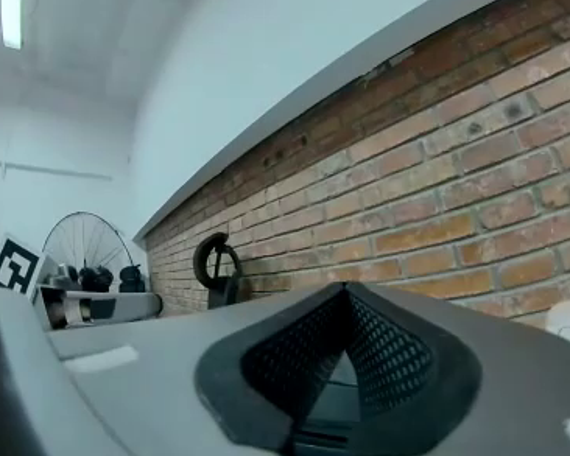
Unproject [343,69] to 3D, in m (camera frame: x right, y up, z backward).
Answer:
(0.115, 0.350, -0.432)

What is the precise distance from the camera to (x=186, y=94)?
3.601 feet

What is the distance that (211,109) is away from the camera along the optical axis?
85.1 cm

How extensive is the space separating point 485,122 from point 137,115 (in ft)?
10.346

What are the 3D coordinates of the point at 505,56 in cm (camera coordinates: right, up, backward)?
(41.0, 31.5, -23.9)

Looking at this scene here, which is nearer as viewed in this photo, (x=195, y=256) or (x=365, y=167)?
(x=365, y=167)

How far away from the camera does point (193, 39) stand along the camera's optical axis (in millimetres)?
1108

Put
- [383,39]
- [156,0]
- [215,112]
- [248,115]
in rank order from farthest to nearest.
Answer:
[156,0], [215,112], [248,115], [383,39]

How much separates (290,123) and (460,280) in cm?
64.7

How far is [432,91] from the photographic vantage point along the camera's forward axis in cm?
37.1

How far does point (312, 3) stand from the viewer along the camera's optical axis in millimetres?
437

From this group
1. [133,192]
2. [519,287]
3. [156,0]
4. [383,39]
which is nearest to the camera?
[519,287]

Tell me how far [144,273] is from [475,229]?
2.885m

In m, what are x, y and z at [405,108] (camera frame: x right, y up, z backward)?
(0.260, 0.261, -0.424)

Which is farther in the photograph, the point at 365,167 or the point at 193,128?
the point at 193,128

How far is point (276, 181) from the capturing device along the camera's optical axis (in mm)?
780

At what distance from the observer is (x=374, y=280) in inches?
20.99

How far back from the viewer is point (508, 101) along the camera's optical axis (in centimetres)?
26.0

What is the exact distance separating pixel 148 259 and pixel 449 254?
8.965 ft

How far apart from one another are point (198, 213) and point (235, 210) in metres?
0.407

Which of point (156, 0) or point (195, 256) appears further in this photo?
point (156, 0)

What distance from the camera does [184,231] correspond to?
1494mm

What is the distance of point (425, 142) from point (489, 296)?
1.115 feet
